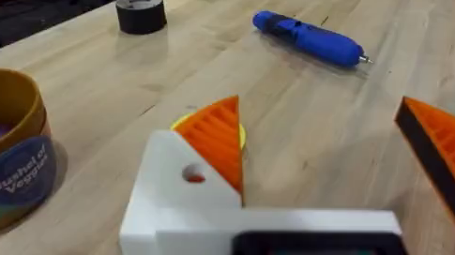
How much length does the blue screwdriver have? Round it. about 8 in
width check, the blue screwdriver vs 4 in: is it wider no
